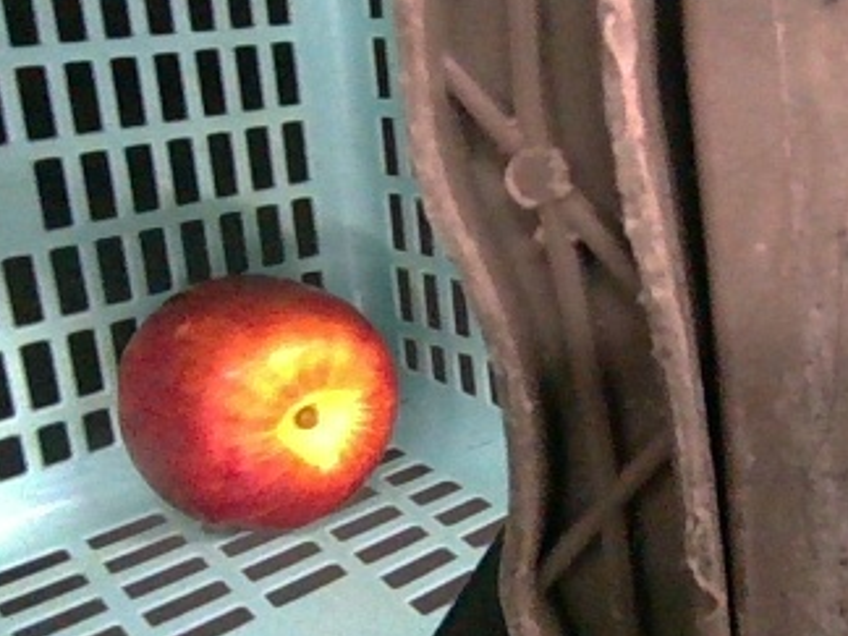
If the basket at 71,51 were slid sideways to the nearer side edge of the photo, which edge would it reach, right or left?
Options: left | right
left
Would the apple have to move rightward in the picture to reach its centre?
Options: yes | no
yes
